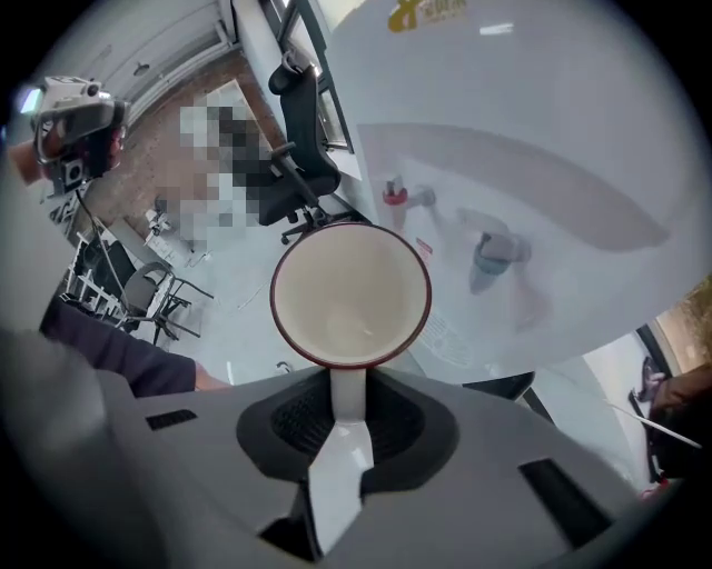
[request] Is the point at (383, 310) set back farther from the camera than the red tap at pixel (397, 198)?
[reply] No.
[request] So which is further, the cup at pixel (349, 292) or the point at (343, 167)?
[reply] The point at (343, 167).
[request] distance camera the point at (356, 329)
[reply] 0.094 m.
[request] Who's farther from the camera here, the point at (378, 403) or the point at (344, 215)?
[reply] The point at (344, 215) is the more distant one.
[request] How far is the point at (383, 313) from the red tap at pixel (397, 198)?
[reply] Close to 0.119 m.
[request] Is it more than 0.06 m from the camera to the grey-blue tap at pixel (490, 255)?
[reply] Yes.
